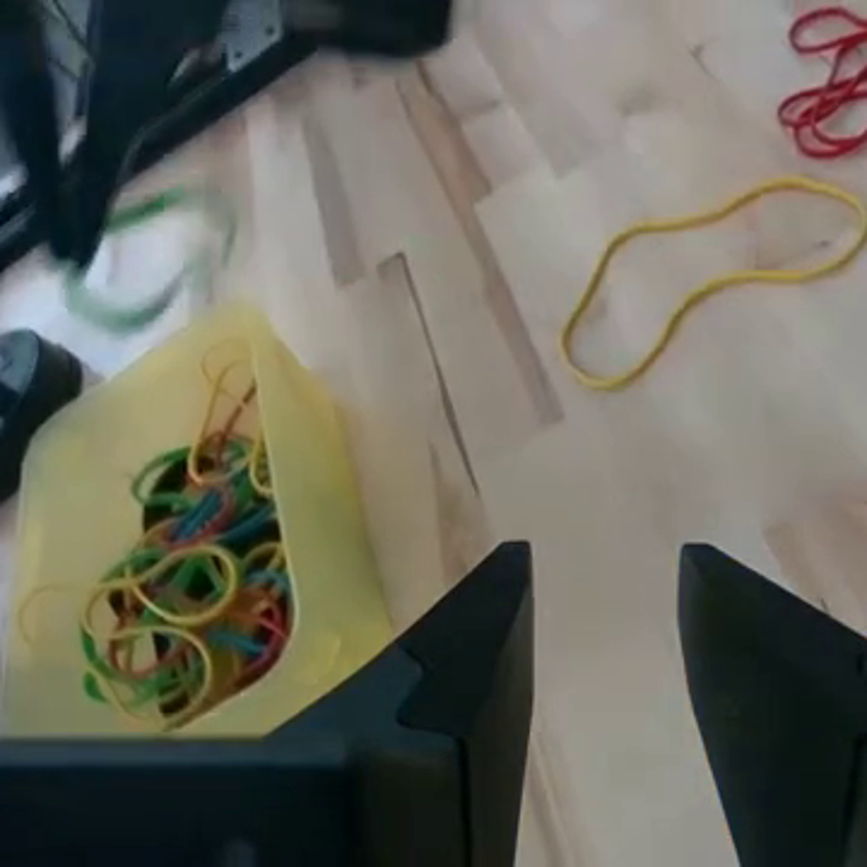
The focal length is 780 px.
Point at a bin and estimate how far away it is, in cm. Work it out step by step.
Location: (311, 422)
Endpoints: (18, 521), (364, 521)
Size in pixels = 364 - 18 = 346 px
Real size ≈ 14.7 cm
Distance from the camera = focal length * real size / size in pixels = 780 * 14.7 / 346 = 33.1 cm
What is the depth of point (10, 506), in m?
0.456
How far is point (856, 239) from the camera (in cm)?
29.0
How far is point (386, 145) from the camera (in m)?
0.471
